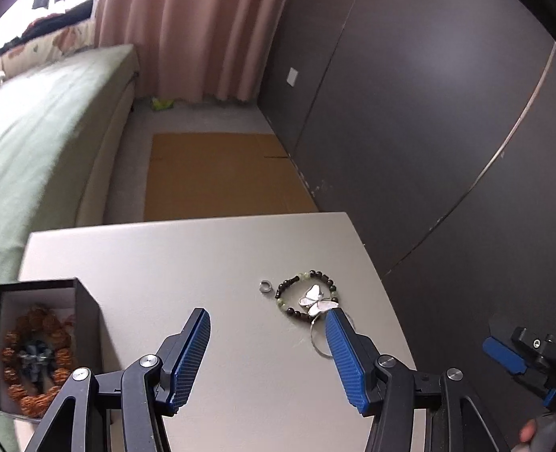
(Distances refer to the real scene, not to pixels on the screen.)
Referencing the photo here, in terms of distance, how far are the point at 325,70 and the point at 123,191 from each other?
36.85 inches

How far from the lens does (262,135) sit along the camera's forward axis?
4.274 ft

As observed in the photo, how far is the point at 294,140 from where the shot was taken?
1.149 meters

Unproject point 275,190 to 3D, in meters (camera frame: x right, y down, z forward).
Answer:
(-0.009, -0.150, 1.023)

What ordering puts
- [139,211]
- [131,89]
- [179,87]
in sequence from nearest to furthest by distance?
1. [139,211]
2. [131,89]
3. [179,87]

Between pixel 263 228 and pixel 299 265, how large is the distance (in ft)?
0.202

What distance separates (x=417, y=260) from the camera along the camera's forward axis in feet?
1.896

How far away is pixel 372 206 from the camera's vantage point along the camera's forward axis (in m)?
0.731

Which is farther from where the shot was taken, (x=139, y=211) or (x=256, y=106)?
(x=256, y=106)

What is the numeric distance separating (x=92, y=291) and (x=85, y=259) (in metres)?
0.040

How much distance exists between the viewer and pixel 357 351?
3.12 inches

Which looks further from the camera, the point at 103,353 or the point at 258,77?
the point at 258,77

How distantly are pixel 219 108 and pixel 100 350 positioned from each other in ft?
5.065

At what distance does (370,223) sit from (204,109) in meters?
1.203

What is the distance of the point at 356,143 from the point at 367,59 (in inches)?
12.15

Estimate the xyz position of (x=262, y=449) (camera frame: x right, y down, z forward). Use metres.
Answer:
(-0.010, 0.183, 0.141)

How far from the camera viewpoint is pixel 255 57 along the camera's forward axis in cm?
121.6

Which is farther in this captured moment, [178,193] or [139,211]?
[178,193]

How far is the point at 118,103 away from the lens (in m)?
0.742

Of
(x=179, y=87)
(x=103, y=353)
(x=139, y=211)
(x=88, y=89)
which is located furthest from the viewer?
(x=179, y=87)

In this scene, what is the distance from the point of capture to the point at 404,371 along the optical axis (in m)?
0.065

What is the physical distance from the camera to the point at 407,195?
60.1 centimetres

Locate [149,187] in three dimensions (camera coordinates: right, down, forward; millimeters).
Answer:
(-499, -162, 861)
